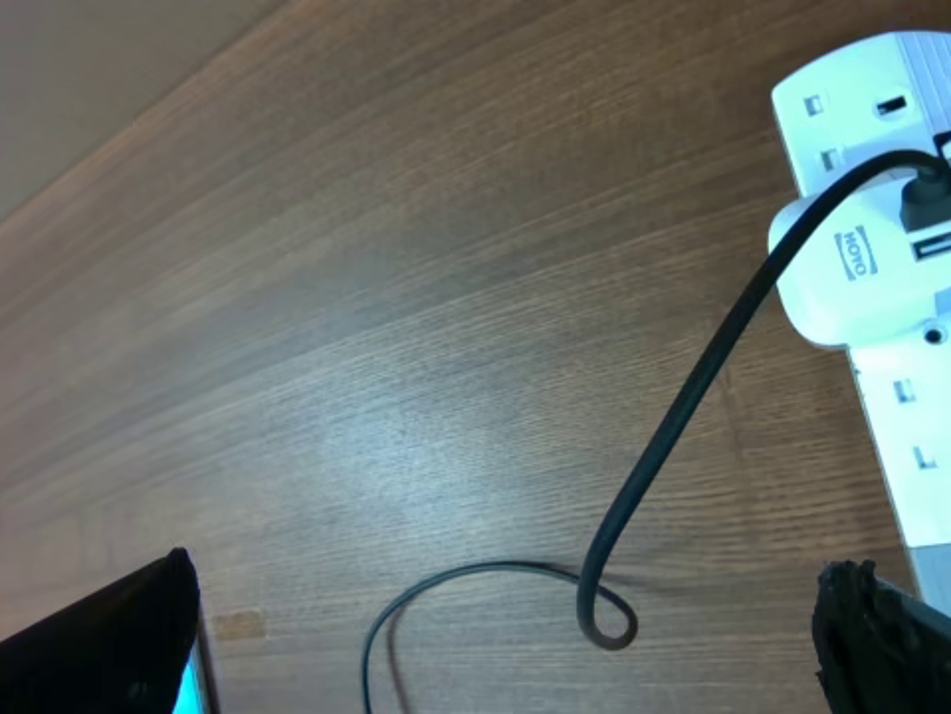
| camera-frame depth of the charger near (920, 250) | 19.0 cm |
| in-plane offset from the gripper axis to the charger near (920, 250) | 12.2 cm to the right; 2.0 cm up |
